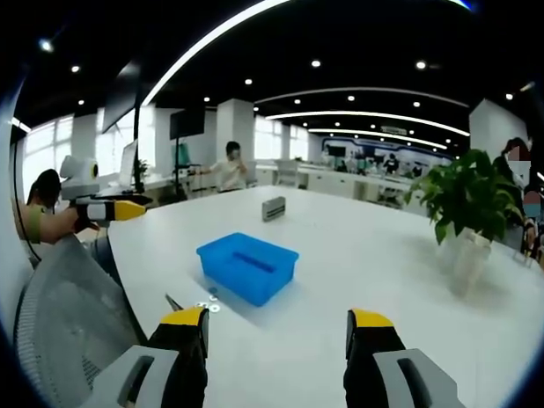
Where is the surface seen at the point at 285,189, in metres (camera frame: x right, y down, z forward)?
(0.095, -0.102, 1.297)

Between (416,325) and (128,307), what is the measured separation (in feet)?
1.66

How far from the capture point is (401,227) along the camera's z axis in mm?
624

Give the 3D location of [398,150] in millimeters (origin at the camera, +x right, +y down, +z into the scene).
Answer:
(3477, -1569, 4168)

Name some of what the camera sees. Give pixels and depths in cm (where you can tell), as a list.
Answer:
- potted plant (467, 201)
- tweezers (172, 303): 24.8 cm

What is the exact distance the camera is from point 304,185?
122.32 inches

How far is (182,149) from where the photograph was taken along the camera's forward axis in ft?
6.11

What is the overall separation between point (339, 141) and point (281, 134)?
75.72 inches

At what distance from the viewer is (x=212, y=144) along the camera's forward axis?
4.60 meters

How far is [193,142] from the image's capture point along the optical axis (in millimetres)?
4200

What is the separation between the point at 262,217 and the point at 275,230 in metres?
0.11

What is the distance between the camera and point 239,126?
387.0 cm

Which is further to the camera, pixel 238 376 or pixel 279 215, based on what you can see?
pixel 279 215

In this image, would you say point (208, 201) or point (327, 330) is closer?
point (327, 330)

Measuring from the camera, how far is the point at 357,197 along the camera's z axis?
107.93 inches

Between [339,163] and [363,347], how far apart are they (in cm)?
566.9

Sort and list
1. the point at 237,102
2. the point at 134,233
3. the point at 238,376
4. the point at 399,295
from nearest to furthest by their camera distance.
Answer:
the point at 238,376, the point at 399,295, the point at 134,233, the point at 237,102

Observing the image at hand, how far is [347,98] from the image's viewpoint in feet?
12.02
